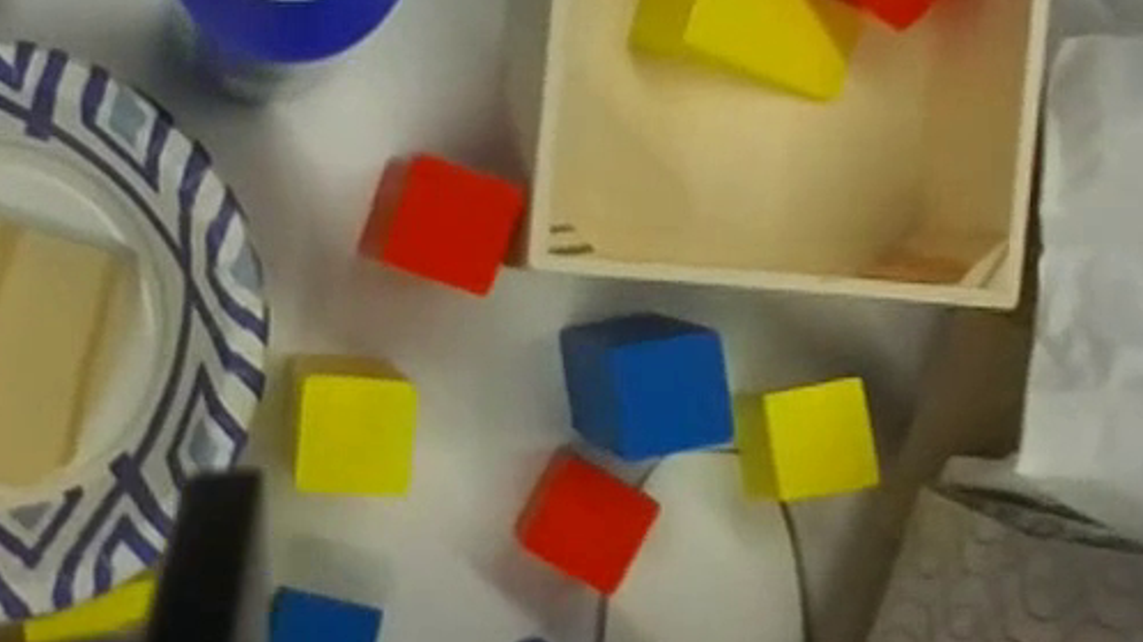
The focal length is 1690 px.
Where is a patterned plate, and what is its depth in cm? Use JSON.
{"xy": [196, 277], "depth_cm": 45.0}
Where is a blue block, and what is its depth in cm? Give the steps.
Position in the image: (651, 390)
Endpoints: (635, 316), (660, 456)
Size in the image = sqrt((660 - 635)^2 + (456 - 316)^2) = 142 px
Physical size: about 3.9 cm
Depth = focal length * physical size / size in the image = 1690 * 3.9 / 142 = 46.4 cm
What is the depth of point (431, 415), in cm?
49.0
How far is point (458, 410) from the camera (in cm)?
49.1
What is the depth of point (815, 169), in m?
0.504
